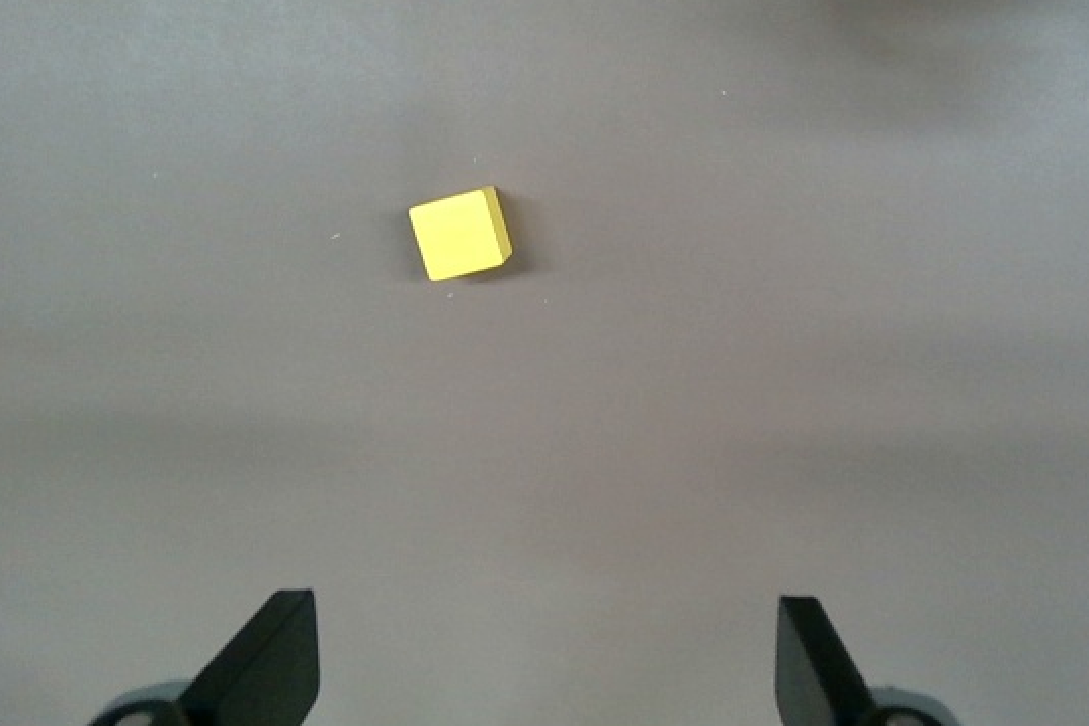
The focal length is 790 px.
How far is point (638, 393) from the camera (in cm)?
56.6
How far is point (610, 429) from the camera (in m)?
0.573
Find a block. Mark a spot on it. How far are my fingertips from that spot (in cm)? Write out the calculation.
Where the fingertips would meet: pixel (554, 615), depth ≈ 16.4 cm
Block: pixel (462, 235), depth ≈ 49.6 cm
Ahead = object depth − fingertip depth = 49.6 − 16.4 = 33.2 cm
Right of the fingertips ≈ -8.0 cm
Down from the fingertips ≈ -12.0 cm
Distance = √(ahead² + right² + down²) = √(33.2² + (-8.0)² + (-12.0)²) = 36.2 cm
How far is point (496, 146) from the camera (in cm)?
53.0
